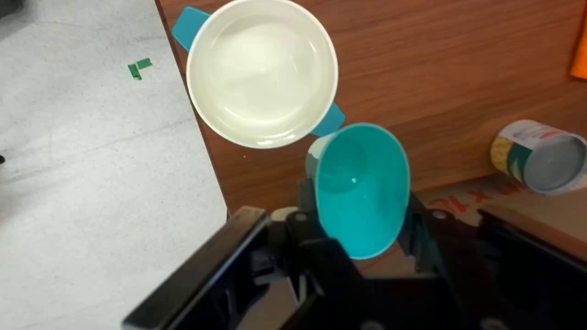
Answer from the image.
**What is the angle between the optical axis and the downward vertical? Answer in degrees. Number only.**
23

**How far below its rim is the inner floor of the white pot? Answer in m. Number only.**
0.058

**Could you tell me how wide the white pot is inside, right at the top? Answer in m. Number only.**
0.115

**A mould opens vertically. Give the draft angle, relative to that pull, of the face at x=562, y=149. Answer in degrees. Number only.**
88

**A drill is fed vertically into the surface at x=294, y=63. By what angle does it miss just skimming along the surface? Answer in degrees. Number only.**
81

